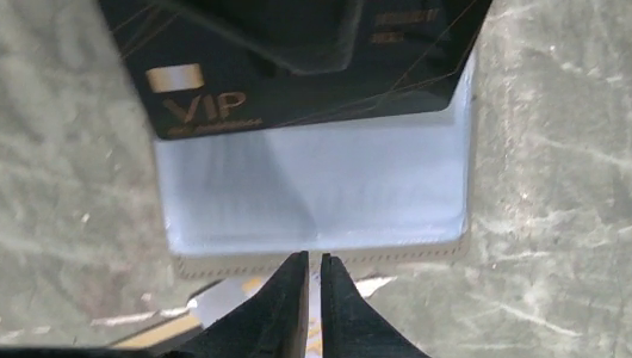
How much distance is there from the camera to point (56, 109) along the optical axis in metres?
0.17

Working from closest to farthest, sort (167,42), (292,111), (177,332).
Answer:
(167,42) → (292,111) → (177,332)

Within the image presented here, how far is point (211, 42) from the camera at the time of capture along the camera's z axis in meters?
0.13

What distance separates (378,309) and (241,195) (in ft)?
0.23

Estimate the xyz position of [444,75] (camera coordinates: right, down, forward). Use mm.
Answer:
(35, -28, 140)

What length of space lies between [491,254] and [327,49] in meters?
0.11

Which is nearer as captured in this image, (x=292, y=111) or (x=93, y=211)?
(x=292, y=111)

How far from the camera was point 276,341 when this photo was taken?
0.08 metres

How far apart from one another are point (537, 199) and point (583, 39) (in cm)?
5.4

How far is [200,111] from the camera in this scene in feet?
0.48

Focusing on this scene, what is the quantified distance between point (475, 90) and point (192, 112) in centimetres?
8.7

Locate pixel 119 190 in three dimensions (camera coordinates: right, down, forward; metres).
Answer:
(-0.066, 0.004, 0.177)

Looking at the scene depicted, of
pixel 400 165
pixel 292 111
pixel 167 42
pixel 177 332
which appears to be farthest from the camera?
pixel 177 332

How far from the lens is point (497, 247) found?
0.18 m

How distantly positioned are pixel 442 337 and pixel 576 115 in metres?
0.10

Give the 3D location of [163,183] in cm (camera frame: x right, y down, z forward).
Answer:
(-5.1, 0.2, 17.5)

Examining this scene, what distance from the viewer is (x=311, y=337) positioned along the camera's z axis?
0.645 ft

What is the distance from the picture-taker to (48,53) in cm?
16.0

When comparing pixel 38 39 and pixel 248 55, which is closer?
pixel 248 55

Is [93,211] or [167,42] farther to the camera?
[93,211]

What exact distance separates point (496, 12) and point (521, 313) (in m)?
0.11

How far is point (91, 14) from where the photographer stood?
0.16m

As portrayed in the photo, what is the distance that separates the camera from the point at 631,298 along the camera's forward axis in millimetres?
193
